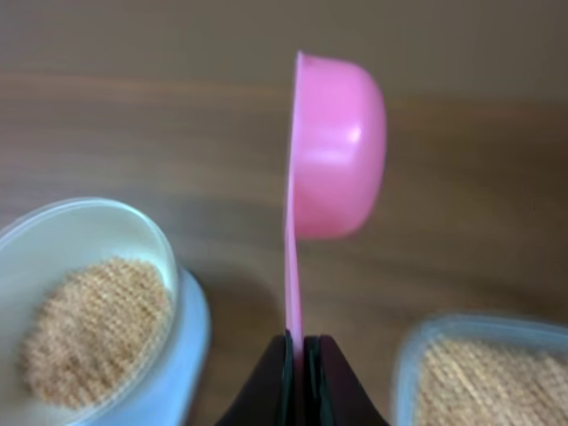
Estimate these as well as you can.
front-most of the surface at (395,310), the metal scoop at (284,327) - Not in view
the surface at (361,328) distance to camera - 33.0 centimeters
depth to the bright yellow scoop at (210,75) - Not in view
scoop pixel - (336,149)
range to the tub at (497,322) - 25.0 centimeters
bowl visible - Yes
